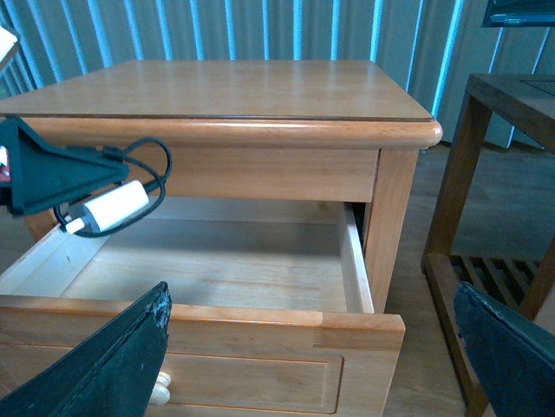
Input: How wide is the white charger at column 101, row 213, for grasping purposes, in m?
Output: About 0.020 meters
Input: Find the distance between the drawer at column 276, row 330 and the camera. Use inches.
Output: About 9.5 inches
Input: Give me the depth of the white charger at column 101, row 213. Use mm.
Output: About 209 millimeters
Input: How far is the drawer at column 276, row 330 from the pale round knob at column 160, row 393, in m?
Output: About 0.108 meters
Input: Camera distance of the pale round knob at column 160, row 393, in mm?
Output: About 264 millimeters
